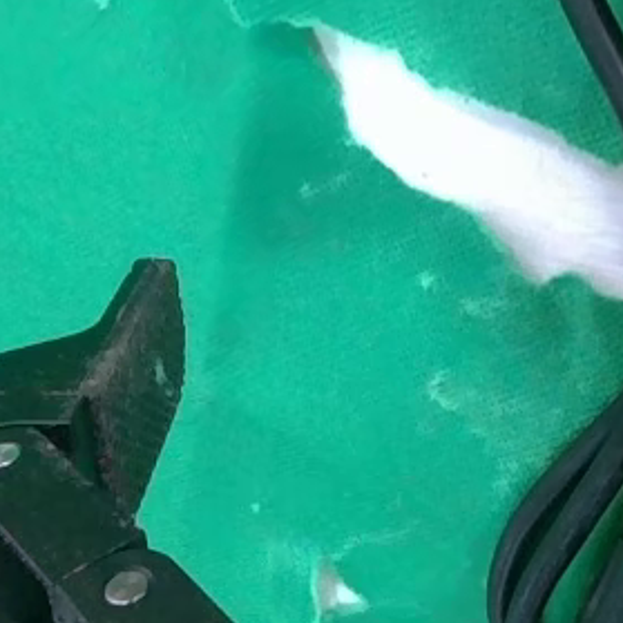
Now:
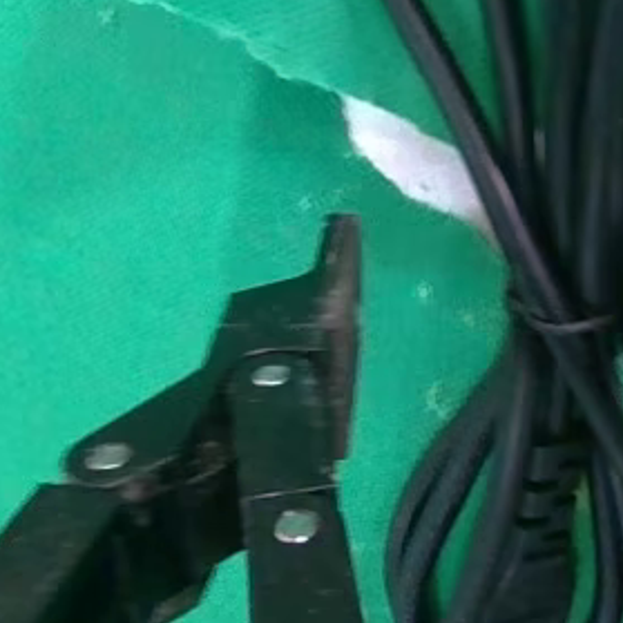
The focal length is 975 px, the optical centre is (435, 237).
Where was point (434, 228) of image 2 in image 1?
[437, 217]
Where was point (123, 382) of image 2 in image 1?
hidden
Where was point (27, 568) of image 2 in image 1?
on the gripper
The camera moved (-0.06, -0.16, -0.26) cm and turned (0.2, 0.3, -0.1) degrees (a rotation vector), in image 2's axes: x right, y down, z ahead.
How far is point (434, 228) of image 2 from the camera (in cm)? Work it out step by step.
Same point in image 1: (437, 217)
Lens distortion: small
Without the rotation = (437, 217) rotated by (-0.2, -0.3, 0.1) degrees = (432, 220)
Shift in y = 220 − 228 = -8 px, too small to triangulate
Depth by eye ≈ 19.0 cm
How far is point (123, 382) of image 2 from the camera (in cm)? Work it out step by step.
Same point in image 1: hidden, so can't triangulate
Depth by eye ≈ 23.3 cm
